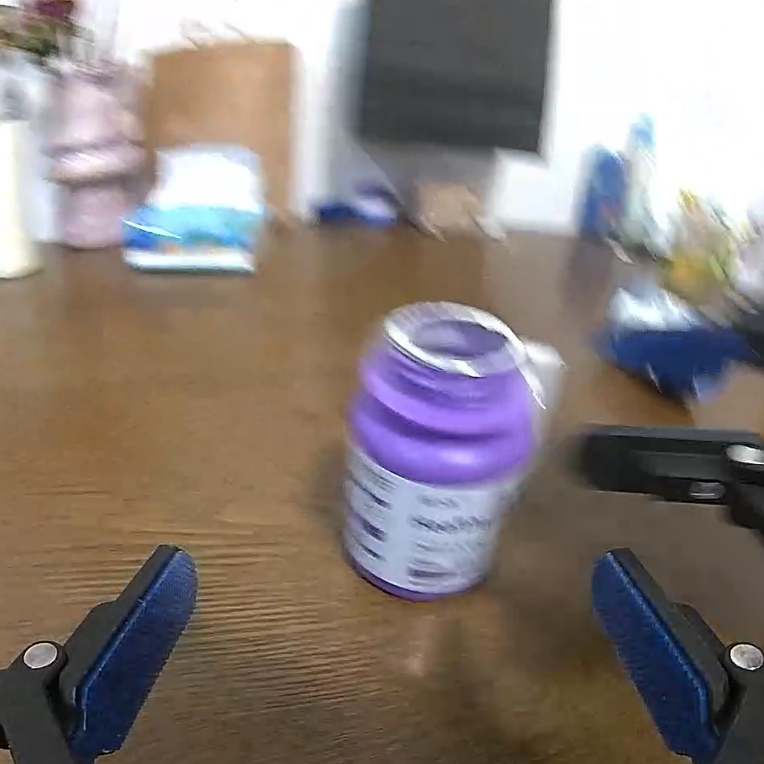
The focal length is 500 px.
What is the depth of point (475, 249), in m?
0.628
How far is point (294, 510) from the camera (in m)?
0.226
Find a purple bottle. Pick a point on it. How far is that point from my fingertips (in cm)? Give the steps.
Where the fingertips would meet: pixel (389, 540), depth ≈ 13.1 cm
Purple bottle: pixel (443, 410), depth ≈ 15.0 cm
Ahead = object depth − fingertip depth = 15.0 − 13.1 = 1.9 cm
Right of the fingertips ≈ 1.6 cm
Down from the fingertips ≈ -3.4 cm
Straight-line distance = √(ahead² + right² + down²) = √(1.9² + 1.6² + (-3.4)²) = 4.2 cm
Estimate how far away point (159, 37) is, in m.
0.483
